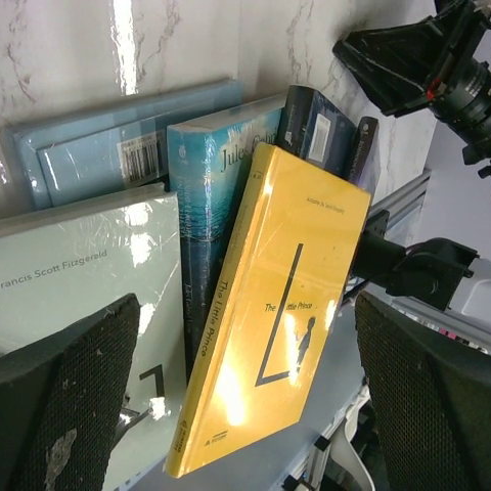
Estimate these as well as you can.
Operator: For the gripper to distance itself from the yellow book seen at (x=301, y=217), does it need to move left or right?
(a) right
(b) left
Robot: b
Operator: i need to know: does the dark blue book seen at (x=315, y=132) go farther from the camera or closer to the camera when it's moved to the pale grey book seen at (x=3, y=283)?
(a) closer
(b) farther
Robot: a
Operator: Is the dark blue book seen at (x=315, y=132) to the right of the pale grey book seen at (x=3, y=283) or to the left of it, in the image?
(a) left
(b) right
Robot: b
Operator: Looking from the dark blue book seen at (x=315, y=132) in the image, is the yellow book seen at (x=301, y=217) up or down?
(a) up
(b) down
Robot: b
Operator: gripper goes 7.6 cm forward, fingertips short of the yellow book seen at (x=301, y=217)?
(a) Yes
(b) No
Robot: a
